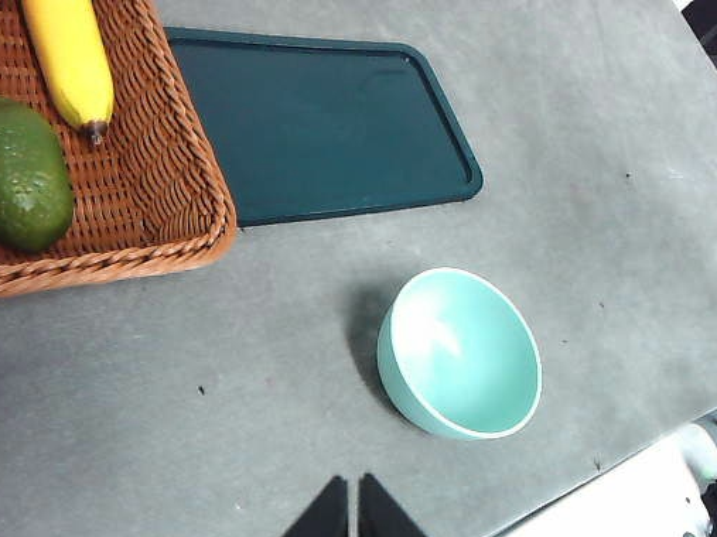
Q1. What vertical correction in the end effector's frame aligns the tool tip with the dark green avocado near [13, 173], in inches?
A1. Move the gripper 1.5 in up.

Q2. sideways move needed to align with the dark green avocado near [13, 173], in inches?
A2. I'd say 6.6 in to the left.

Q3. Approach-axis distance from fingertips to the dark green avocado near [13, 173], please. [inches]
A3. Approx. 8.7 in.

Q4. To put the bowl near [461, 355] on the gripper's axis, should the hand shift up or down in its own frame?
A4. Move down.

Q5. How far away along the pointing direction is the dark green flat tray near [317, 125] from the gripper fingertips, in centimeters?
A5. About 42.9 cm, forward only.

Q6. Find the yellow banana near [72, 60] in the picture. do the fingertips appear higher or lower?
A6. The fingertips are lower in the picture.

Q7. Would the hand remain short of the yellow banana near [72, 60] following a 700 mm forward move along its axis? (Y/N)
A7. N

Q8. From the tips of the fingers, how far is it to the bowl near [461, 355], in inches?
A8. The bowl near [461, 355] is 14.5 in away.

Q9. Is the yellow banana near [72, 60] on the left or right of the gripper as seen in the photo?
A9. From what I can see, left.

